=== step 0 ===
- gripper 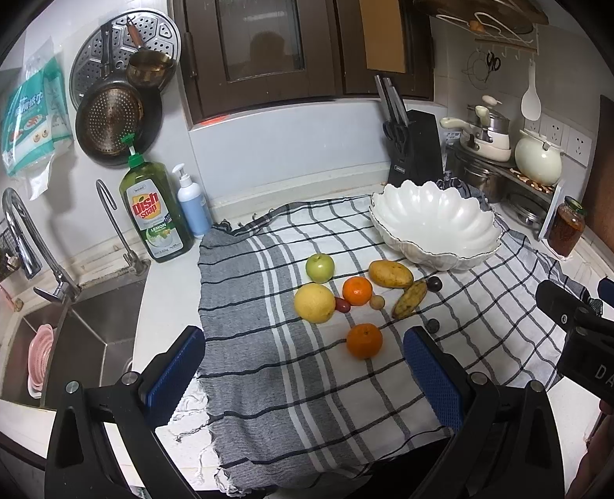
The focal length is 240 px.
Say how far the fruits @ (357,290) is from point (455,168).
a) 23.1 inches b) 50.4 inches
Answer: a
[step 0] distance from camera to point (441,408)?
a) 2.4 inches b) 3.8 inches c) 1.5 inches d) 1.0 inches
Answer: a
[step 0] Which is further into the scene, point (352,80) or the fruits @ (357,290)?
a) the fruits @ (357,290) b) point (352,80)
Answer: b
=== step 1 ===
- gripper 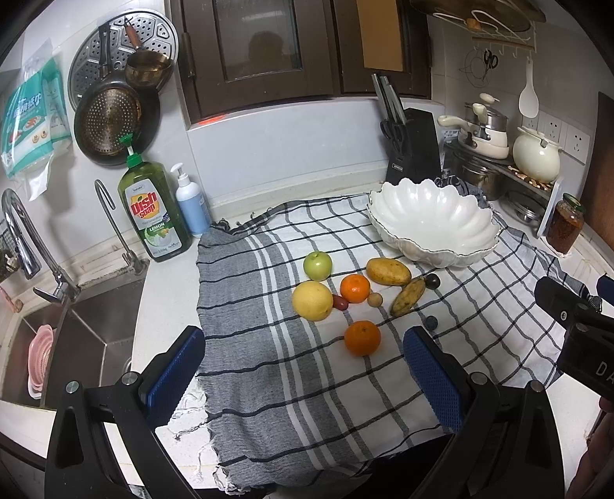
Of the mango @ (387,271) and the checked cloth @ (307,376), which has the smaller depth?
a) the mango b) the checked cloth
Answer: b
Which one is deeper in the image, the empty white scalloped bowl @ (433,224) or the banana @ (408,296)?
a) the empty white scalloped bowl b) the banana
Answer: a
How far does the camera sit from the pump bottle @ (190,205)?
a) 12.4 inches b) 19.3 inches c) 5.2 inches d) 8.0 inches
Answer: b
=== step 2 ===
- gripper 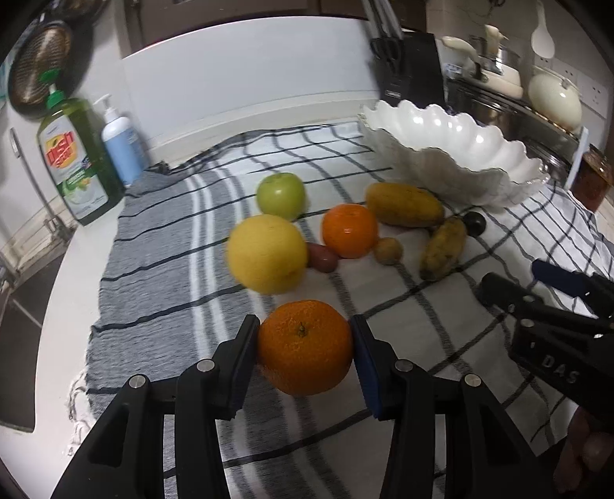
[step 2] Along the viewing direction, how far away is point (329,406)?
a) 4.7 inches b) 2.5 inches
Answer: a
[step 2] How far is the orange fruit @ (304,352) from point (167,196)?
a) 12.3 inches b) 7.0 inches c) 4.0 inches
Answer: a
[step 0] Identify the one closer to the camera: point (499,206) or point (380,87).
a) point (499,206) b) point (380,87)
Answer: b
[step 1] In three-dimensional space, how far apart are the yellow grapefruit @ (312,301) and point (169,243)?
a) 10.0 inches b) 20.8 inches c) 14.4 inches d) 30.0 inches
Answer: c
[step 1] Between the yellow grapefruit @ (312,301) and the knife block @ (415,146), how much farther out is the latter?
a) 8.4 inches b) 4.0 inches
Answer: a
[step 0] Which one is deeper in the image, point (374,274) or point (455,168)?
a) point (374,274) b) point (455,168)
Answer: b
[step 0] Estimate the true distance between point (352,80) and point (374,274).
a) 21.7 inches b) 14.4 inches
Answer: a
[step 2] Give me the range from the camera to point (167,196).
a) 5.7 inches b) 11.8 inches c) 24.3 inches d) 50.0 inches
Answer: b
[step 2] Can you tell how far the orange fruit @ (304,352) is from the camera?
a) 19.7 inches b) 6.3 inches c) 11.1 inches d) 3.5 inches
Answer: d
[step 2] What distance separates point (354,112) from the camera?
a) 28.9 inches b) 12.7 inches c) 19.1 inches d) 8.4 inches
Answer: c
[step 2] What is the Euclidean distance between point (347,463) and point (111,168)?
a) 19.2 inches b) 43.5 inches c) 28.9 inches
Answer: a
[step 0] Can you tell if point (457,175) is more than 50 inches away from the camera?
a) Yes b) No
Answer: b
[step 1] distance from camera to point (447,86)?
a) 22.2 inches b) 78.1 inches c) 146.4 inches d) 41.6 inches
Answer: a
